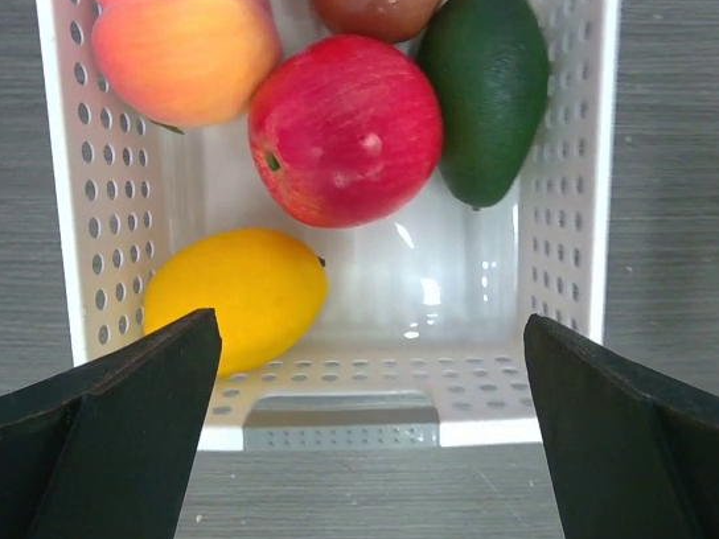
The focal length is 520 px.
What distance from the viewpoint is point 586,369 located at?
0.341 feet

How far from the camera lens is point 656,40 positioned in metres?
0.26

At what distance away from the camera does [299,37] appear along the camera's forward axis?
0.855 ft

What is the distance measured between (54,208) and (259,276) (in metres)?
0.14

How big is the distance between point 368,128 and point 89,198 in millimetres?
115

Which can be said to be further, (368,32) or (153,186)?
(153,186)

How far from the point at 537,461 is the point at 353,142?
220 millimetres

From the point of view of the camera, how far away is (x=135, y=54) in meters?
0.19

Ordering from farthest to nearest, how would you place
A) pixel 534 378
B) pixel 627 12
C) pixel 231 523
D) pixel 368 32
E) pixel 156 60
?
1. pixel 231 523
2. pixel 627 12
3. pixel 368 32
4. pixel 156 60
5. pixel 534 378

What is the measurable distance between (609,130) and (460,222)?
0.325 ft

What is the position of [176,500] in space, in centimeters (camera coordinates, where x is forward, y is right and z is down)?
(11.9, -4.2, 5.3)

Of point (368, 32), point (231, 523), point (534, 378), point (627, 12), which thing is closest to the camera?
point (534, 378)

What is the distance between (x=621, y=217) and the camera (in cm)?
27.6

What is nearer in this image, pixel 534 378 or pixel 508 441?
pixel 534 378

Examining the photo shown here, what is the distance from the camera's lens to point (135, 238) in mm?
243

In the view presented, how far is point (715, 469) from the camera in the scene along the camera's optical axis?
64mm

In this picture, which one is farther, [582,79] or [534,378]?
[582,79]

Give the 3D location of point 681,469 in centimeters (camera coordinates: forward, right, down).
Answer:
(7.2, 4.6, 2.9)

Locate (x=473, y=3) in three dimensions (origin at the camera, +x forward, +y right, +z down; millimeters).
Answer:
(208, 47, -109)

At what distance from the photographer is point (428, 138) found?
205 mm

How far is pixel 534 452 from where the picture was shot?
0.978 feet

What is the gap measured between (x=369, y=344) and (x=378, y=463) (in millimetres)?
73

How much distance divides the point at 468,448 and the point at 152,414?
231 mm
